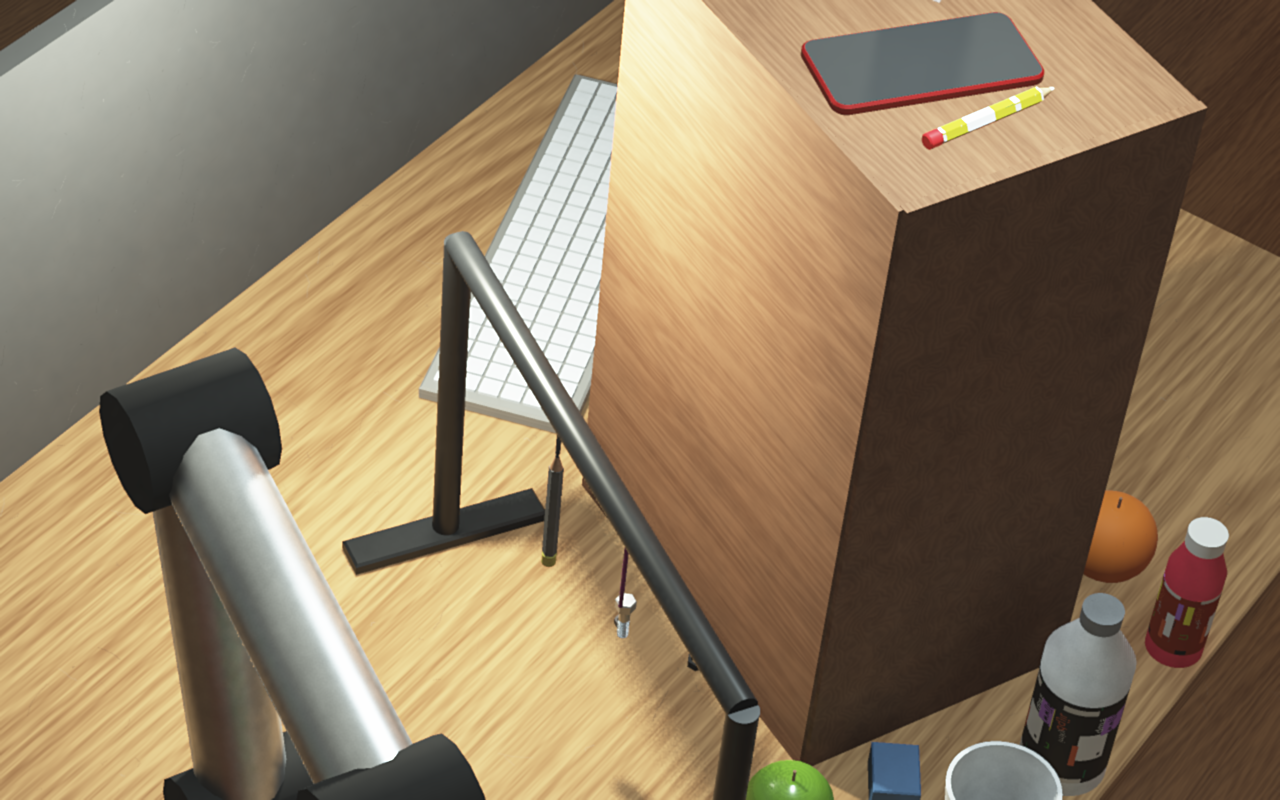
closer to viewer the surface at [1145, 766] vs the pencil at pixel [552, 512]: the pencil at pixel [552, 512]
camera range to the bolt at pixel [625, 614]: 2.0 m
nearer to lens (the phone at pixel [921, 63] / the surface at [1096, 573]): the phone at pixel [921, 63]
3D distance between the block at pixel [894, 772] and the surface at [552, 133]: 0.8 m
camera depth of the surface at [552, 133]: 2.7 m
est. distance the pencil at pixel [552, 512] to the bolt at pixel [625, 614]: 0.1 m
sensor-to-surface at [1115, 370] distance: 2.1 m
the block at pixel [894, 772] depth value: 2.2 m
